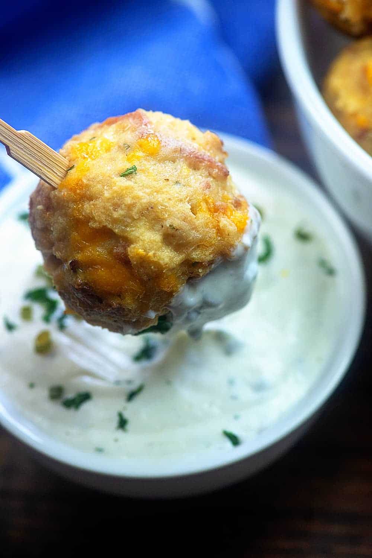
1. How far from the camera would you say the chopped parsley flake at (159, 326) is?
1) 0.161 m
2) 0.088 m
1)
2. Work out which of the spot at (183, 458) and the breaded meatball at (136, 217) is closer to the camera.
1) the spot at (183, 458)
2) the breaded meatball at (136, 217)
2)
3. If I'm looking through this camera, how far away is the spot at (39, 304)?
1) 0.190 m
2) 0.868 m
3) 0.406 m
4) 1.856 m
1)
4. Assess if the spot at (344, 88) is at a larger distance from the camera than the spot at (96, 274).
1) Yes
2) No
1)
